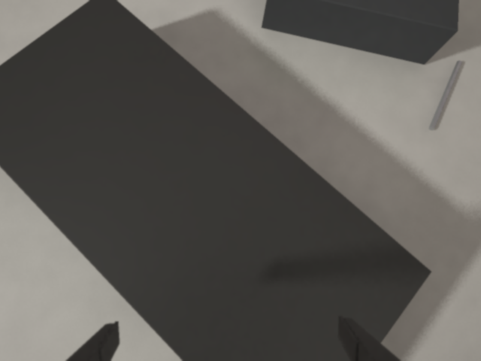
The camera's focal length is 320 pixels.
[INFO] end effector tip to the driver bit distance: 0.230 meters
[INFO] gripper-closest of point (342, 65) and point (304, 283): point (304, 283)
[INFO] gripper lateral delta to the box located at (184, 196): 0.022 meters left
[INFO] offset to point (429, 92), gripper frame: 0.150 meters right, then 0.099 meters up, then 0.140 meters forward
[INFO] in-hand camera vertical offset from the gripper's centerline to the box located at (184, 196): 0.037 meters up
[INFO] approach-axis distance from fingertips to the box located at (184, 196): 0.058 meters
